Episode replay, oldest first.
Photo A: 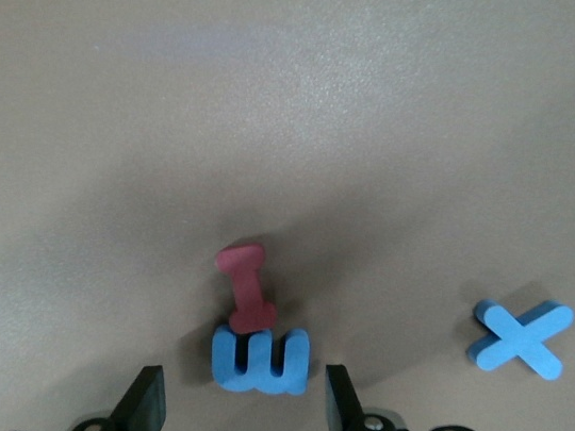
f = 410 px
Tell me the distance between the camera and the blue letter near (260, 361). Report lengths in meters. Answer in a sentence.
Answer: Seen from the camera, the blue letter near (260, 361) lies at a depth of 0.153 meters.
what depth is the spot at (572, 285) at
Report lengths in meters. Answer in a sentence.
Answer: The spot at (572, 285) sits 0.157 meters from the camera.
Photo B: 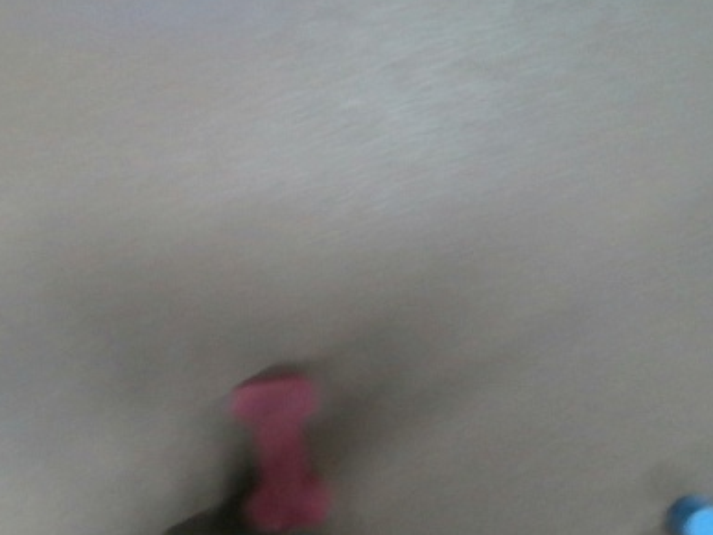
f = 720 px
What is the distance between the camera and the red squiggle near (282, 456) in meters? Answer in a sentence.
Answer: The photo places the red squiggle near (282, 456) at a depth of 0.147 meters.
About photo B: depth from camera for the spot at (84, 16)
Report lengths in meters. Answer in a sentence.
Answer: The distance between the lens and the spot at (84, 16) is 0.145 meters.
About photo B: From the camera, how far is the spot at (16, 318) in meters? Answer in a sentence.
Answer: From the lens, the spot at (16, 318) is about 0.147 meters away.
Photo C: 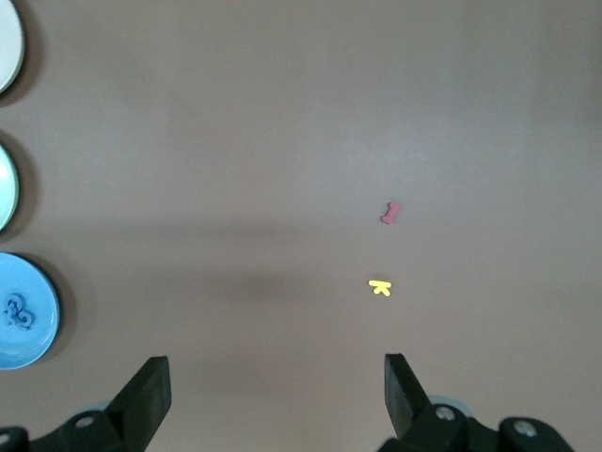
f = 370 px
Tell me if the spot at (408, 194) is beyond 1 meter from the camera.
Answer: nope
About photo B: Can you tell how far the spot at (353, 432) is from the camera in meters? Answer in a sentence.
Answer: The range from the camera to the spot at (353, 432) is 0.154 meters.
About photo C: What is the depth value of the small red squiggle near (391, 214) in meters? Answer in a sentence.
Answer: The small red squiggle near (391, 214) is at a depth of 0.559 meters.
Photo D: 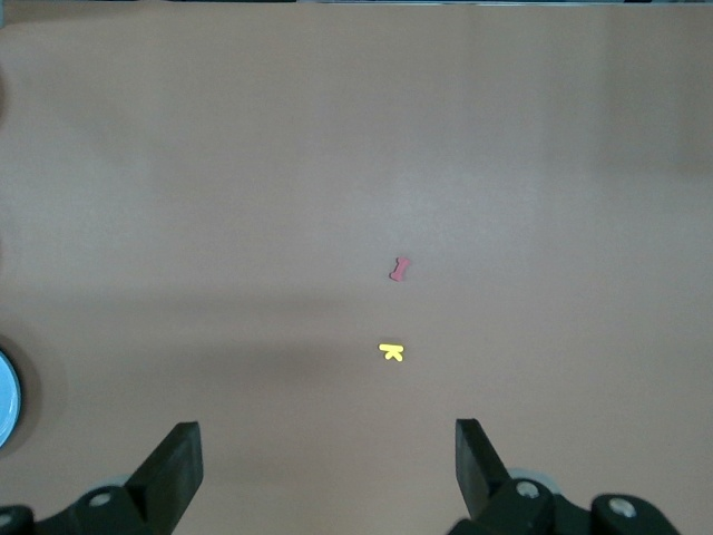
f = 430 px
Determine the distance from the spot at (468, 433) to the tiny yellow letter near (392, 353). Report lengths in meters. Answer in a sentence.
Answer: The actual distance between the spot at (468, 433) and the tiny yellow letter near (392, 353) is close to 0.473 meters.
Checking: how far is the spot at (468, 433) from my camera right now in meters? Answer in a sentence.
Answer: From the lens, the spot at (468, 433) is about 0.137 meters away.
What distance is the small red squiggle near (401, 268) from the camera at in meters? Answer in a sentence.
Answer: In this image, the depth of the small red squiggle near (401, 268) is roughly 0.604 meters.
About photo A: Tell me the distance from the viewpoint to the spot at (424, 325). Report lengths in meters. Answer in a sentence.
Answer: The spot at (424, 325) lies at roughly 0.158 meters from the camera.
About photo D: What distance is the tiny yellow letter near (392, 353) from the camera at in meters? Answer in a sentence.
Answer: The camera is separated from the tiny yellow letter near (392, 353) by 0.606 meters.
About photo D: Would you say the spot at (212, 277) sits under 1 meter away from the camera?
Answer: yep
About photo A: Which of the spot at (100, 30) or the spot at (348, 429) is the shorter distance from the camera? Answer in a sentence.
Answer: Depth-wise, of the spot at (100, 30) and the spot at (348, 429), the nearer is the spot at (348, 429).
